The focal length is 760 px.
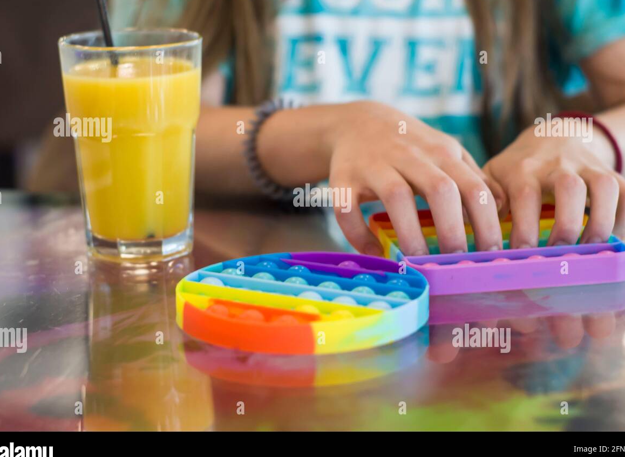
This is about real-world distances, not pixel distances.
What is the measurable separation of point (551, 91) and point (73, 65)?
2.62 ft

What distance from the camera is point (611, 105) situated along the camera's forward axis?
108cm

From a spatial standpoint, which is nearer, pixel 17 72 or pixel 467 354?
pixel 467 354

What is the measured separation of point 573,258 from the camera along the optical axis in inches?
22.4

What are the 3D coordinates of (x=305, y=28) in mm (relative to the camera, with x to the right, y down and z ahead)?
(-10, -301, 1144)

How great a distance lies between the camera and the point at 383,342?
18.7 inches

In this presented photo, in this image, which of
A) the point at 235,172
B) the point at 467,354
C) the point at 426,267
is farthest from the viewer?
the point at 235,172

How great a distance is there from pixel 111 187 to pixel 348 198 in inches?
8.1

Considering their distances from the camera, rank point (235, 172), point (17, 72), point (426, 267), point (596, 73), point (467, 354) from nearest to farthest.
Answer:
point (467, 354) < point (426, 267) < point (235, 172) < point (596, 73) < point (17, 72)

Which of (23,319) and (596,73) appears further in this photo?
(596,73)

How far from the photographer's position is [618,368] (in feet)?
1.47

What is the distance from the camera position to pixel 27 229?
0.78 meters

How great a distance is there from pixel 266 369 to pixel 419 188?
23 centimetres

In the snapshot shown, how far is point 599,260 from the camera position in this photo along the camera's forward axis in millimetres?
575

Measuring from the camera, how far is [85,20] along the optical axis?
7.28ft

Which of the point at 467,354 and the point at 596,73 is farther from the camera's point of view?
the point at 596,73

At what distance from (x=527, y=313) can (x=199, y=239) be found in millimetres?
338

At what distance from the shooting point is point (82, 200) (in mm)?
691

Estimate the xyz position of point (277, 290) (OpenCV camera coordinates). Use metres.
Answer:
(-0.02, 0.04, 0.52)

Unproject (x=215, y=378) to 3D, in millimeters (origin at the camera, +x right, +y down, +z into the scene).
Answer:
(-56, 86, 438)

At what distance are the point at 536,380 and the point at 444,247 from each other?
18 cm

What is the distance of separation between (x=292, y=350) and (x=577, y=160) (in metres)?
0.36

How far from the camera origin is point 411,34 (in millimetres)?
1138
